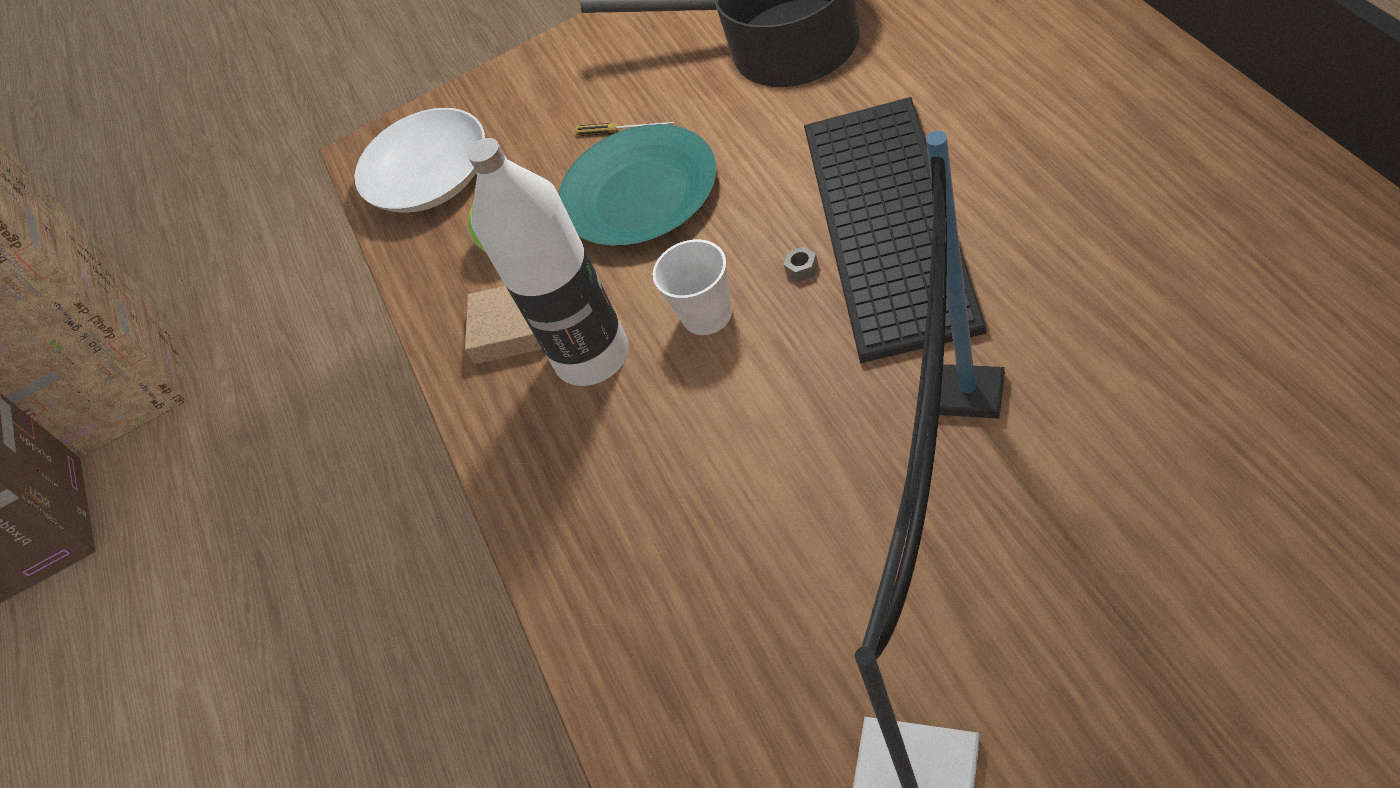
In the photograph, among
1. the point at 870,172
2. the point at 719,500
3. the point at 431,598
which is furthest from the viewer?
the point at 431,598

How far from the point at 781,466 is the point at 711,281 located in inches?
9.57

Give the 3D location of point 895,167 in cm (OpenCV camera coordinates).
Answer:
(22.0, -25.5, 137.4)

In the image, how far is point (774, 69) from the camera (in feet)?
4.931

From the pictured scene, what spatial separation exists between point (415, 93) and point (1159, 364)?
81.18 inches

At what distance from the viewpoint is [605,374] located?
131.8 centimetres

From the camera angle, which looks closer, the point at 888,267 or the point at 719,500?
the point at 719,500

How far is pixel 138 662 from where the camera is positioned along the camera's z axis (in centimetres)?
206.4

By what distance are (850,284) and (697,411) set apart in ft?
0.698

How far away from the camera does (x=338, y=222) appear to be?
102.18 inches

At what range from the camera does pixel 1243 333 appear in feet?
3.814

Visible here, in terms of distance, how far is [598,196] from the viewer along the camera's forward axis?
4.878ft

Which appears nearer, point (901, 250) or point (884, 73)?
point (901, 250)

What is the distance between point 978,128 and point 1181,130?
0.217 m

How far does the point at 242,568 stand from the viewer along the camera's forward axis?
212.5 centimetres

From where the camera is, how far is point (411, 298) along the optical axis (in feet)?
4.827

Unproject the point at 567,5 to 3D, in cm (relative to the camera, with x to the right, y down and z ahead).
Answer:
(-30.8, -90.2, 284.0)
